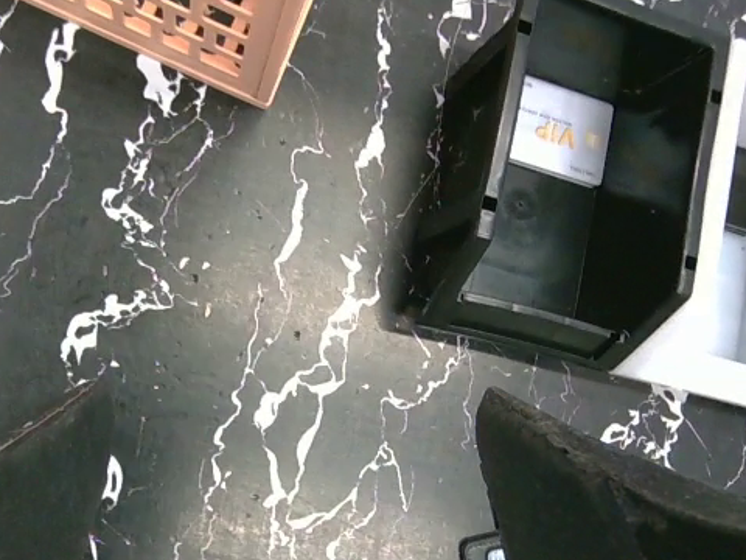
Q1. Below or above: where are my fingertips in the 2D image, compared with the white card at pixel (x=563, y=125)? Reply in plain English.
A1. The fingertips appear below the white card at pixel (x=563, y=125) in the 2D image.

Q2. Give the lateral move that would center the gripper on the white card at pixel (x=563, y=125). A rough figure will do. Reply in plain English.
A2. With respect to the gripper tips, the lateral displacement of the white card at pixel (x=563, y=125) is 160 mm to the right.

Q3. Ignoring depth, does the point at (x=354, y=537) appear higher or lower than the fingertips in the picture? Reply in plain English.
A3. In the picture, the point at (x=354, y=537) appears lower than the fingertips.

